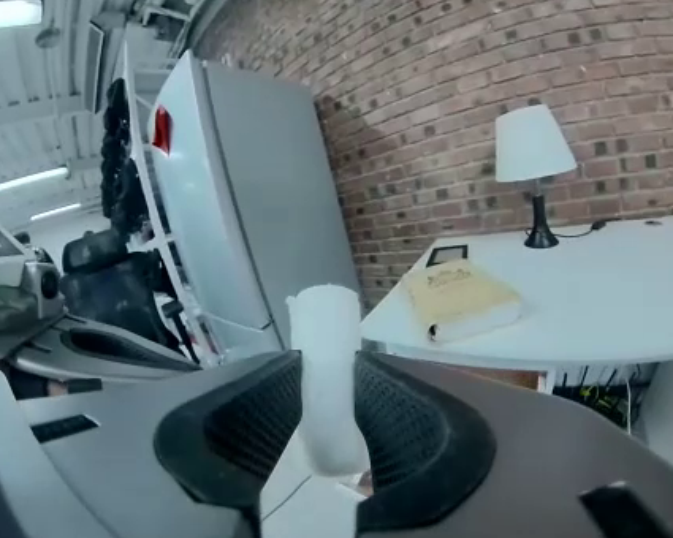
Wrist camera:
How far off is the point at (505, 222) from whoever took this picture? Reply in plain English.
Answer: Maybe 73.2 centimetres.
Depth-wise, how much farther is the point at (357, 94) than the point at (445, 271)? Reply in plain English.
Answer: Just about 32.9 centimetres.
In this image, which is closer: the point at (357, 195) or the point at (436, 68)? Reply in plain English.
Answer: Pretty sure it's the point at (436, 68).
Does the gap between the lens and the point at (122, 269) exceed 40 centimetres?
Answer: yes
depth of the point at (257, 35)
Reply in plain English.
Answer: That's 94.6 centimetres.
